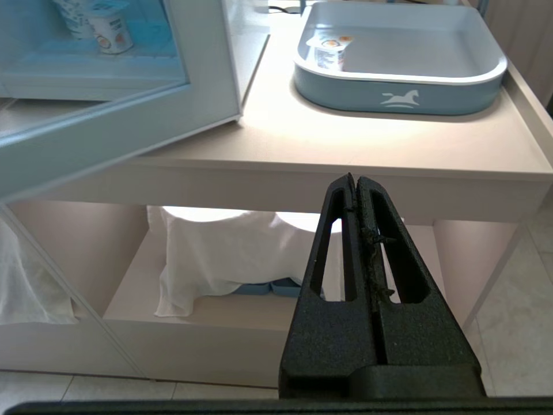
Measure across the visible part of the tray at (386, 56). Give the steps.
Real span ≈ 33.1 cm
Opposite edges: (294, 53), (507, 62)
Apparent span = √((507 - 294)² + (62 - 53)²) = 213 px
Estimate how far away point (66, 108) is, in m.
0.570
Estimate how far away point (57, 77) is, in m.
0.544
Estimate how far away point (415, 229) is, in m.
1.058
